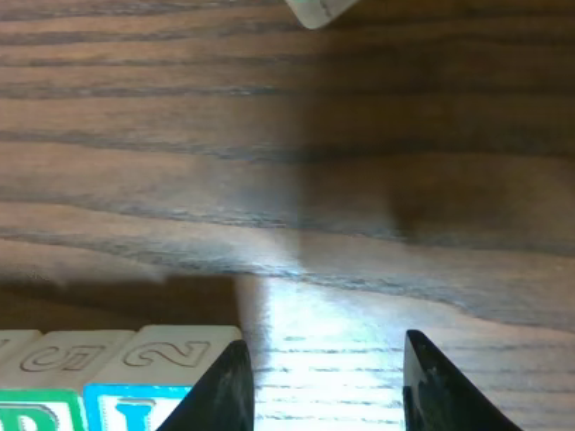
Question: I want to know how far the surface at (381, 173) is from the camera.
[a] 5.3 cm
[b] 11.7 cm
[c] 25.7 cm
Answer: b

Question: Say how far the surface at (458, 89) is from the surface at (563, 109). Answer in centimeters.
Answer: 2.6 cm.

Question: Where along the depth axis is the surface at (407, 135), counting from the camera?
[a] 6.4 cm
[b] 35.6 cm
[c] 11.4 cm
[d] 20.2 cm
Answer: c

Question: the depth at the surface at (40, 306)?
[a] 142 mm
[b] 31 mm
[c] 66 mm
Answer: a

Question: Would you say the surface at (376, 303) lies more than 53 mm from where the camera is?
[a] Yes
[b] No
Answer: a

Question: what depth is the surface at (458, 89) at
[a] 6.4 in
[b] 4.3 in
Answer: b

